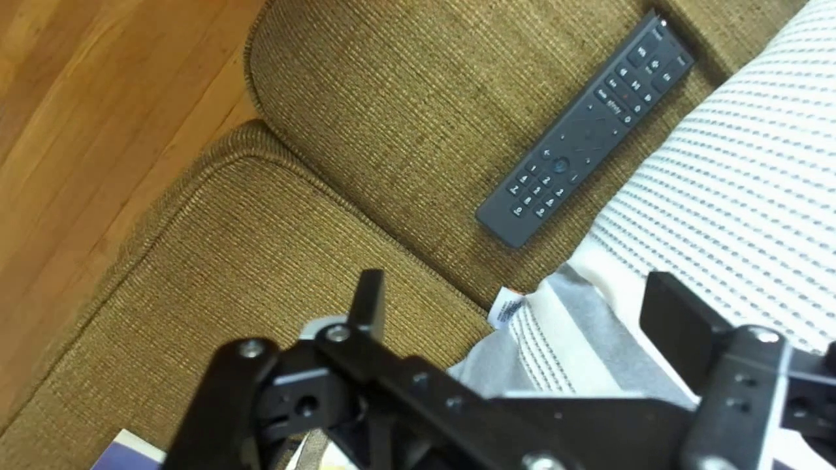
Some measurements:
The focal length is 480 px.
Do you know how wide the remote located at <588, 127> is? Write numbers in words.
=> four centimetres
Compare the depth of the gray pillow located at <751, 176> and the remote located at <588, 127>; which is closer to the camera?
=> the gray pillow
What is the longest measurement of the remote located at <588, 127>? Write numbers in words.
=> eighteen centimetres
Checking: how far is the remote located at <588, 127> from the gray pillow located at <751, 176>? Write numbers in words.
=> ten centimetres
